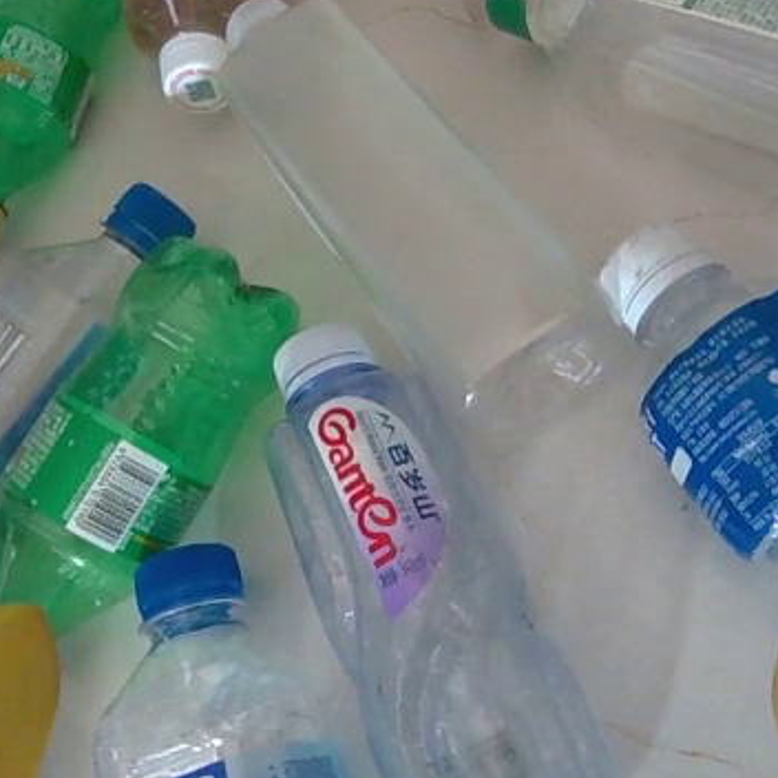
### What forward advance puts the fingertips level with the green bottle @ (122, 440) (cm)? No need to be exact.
15 cm

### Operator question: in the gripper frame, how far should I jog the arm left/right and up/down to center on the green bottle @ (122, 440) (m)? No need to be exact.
0.09 m to the left, 0.08 m down

